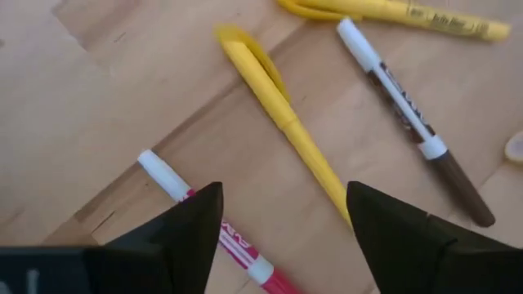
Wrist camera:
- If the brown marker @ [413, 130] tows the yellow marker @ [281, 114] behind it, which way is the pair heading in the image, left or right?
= right
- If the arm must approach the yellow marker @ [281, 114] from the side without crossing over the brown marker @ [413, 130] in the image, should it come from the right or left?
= left
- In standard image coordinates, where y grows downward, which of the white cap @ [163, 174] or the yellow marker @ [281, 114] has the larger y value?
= the white cap
